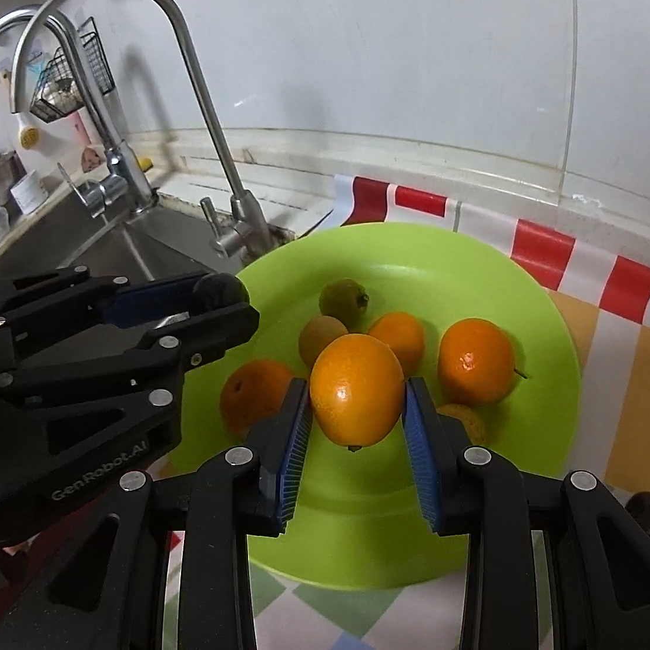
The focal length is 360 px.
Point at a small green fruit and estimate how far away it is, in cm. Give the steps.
Location: (343, 298)
Opposite edges: (323, 289), (365, 313)
Size in the image = sqrt((365 - 323)^2 + (313 - 289)^2) = 48 px
True size: about 2.7 cm
Distance from the camera = focal length * true size / size in the image = 360 * 2.7 / 48 = 20.3 cm
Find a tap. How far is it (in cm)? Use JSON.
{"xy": [248, 232], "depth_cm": 28.3}
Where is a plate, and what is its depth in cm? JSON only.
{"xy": [356, 532], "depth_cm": 12.5}
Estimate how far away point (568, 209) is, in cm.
20.3
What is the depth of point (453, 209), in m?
0.251
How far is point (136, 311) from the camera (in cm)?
14.0
